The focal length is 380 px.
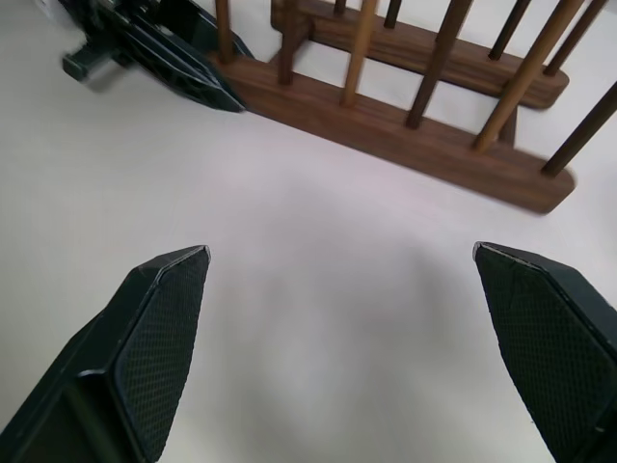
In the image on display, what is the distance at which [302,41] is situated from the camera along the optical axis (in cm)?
27.4

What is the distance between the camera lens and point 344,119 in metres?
0.20

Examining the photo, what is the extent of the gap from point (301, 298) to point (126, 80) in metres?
0.18

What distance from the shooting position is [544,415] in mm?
71

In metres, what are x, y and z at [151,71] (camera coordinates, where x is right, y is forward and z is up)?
(-0.093, 0.231, 0.098)

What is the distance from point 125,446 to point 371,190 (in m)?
0.16

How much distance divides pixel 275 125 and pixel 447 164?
0.10 m

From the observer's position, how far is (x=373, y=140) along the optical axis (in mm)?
206

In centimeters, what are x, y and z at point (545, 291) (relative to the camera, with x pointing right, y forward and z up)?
(4.6, 7.2, -1.2)

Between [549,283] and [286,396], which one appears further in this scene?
[286,396]

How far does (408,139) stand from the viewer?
0.646 ft

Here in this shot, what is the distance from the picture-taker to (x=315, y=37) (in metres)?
0.28

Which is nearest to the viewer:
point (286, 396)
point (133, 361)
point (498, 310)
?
point (133, 361)

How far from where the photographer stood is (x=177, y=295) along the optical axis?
0.264 feet

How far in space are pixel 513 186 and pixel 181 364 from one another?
0.18m

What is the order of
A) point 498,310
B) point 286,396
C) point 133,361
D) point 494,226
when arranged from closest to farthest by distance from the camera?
1. point 133,361
2. point 498,310
3. point 286,396
4. point 494,226

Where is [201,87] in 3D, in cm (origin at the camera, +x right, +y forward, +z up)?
(-5.8, 21.5, 8.2)

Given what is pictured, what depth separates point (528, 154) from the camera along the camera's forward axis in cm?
19.5

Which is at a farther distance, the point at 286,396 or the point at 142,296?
the point at 286,396

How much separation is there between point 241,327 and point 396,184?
0.364 feet

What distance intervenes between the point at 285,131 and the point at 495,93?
15.1cm

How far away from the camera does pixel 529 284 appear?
0.08 m

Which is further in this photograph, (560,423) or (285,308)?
(285,308)
